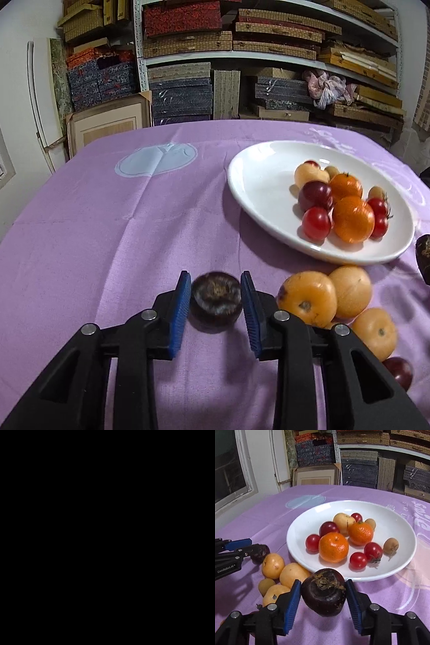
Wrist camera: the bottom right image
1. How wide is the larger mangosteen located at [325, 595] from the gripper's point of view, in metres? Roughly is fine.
0.04 metres
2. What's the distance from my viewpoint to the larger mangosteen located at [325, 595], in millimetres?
105 millimetres
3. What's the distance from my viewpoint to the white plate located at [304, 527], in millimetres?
287 millimetres
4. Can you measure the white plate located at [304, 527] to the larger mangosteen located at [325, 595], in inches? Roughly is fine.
8 inches
